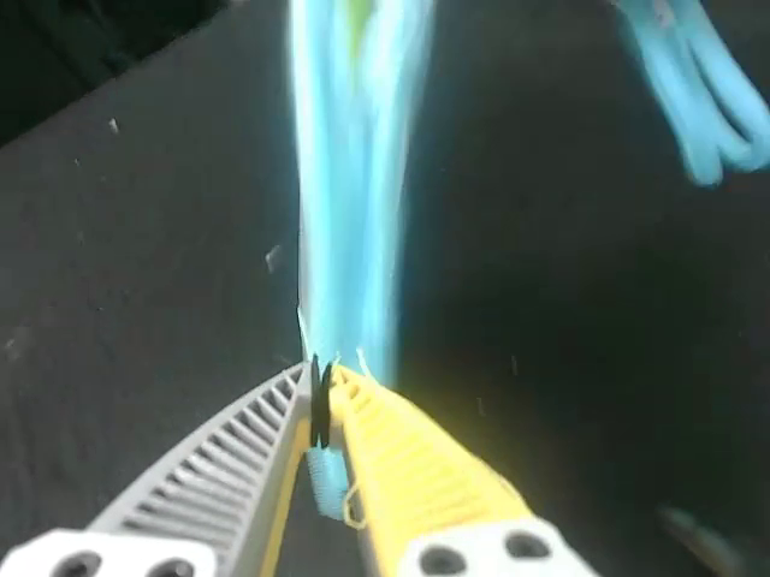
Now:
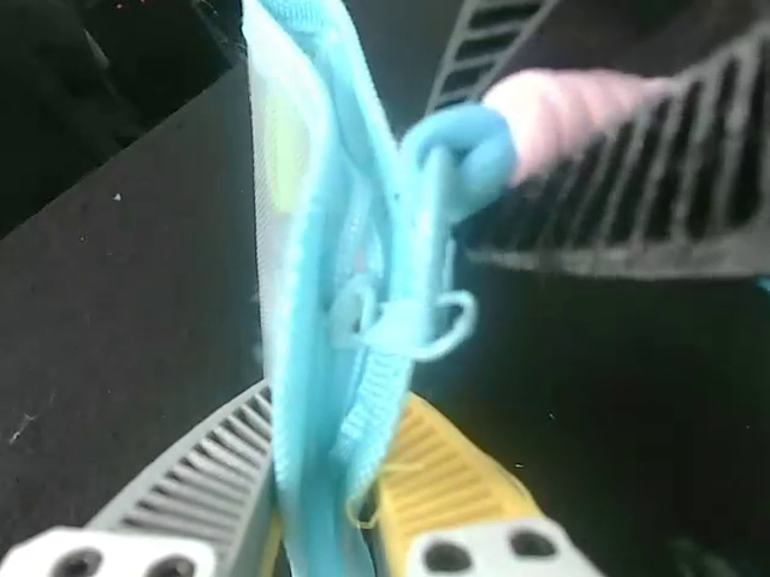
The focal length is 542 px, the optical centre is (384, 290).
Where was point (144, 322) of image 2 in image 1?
[142, 252]
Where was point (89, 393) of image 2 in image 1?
[86, 316]
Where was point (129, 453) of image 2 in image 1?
[128, 373]
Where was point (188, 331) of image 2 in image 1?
[186, 263]
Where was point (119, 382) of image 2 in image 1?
[117, 307]
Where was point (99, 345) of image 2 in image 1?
[95, 270]
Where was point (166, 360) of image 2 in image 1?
[164, 289]
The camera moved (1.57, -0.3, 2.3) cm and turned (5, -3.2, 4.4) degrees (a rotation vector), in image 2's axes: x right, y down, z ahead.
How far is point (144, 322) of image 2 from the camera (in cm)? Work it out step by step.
Match in image 1: (142, 252)
Lens distortion: small
Without the rotation = (142, 252) rotated by (-5, 3.2, -4.4) degrees = (177, 317)
Parallax in x = 177 − 144 = 33 px
Pixels from centre = 177 − 384 = -207 px
Depth = (focal length × move right − pixels from centre × move ahead) / parallax = (542 × 1.57 − (-207) × 2.3) / 33 = (850.94 − (-476.1)) / 33 = 1327.04 / 33 = 40.2 cm
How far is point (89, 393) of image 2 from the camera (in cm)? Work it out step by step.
Match in image 1: (86, 316)
Lens distortion: small
Without the rotation = (86, 316) rotated by (-5, 3.2, -4.4) degrees = (126, 384)
Parallax in x = 126 − 89 = 37 px
Pixels from centre = 126 − 384 = -258 px
Depth = (focal length × move right − pixels from centre × move ahead) / parallax = (542 × 1.57 − (-258) × 2.3) / 37 = (850.94 − (-593.4)) / 37 = 1444.34 / 37 = 39.0 cm
